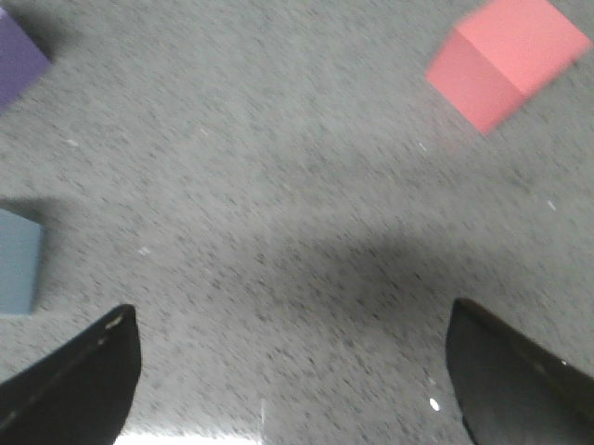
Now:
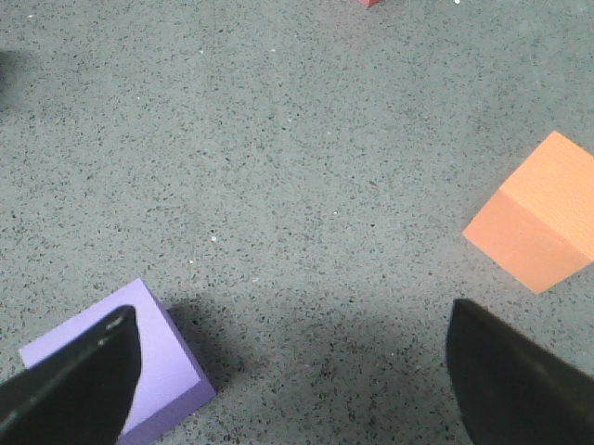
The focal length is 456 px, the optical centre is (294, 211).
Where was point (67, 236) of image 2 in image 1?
out of view
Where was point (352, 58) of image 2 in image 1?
[459, 215]
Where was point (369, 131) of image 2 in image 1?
hidden
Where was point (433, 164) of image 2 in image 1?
hidden
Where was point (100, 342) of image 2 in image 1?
on the gripper
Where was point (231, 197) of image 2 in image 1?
[320, 420]
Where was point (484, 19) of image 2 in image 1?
out of view
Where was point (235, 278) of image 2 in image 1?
out of view
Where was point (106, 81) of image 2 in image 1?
[168, 247]
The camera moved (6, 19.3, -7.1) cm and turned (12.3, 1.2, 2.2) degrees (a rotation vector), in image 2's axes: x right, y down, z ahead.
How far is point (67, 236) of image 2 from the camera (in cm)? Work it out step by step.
In image 1: out of view, so can't triangulate
Depth by eye ≈ 29.9 cm
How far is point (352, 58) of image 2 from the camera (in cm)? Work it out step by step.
In image 1: (459, 215)
Lens distortion: small
Without the rotation = (459, 215) rotated by (-12.3, -1.2, -2.2) degrees = (454, 308)
Disparity in y = 308 - 58 = 250 px
Pixels from centre = 308 - 211 = 97 px
Depth = (focal length * move down - pixels from centre * move ahead) / disparity = (456 * 19.3 - 97 * (-7.1)) / 250 = (8800.8 - (-688.7)) / 250 = 9489.5 / 250 = 38.0 cm
